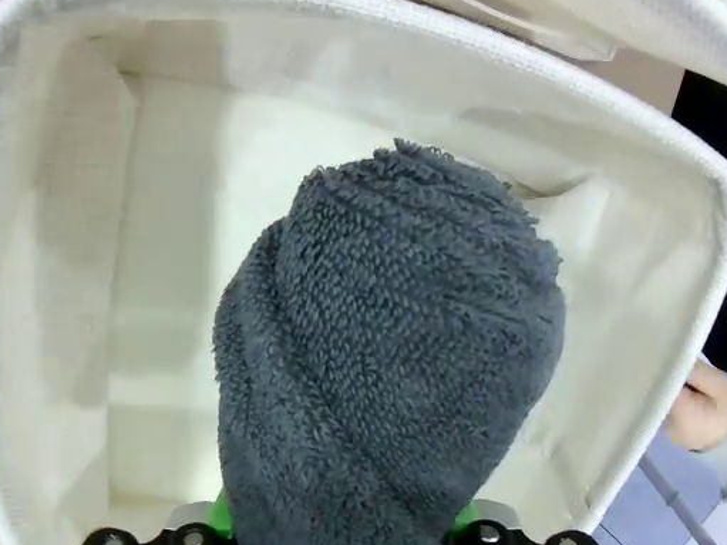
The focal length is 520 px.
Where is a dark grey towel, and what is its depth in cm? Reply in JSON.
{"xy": [389, 327], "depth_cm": 8.8}
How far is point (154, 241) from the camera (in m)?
0.211
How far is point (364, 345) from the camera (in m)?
0.089
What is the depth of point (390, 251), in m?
0.086
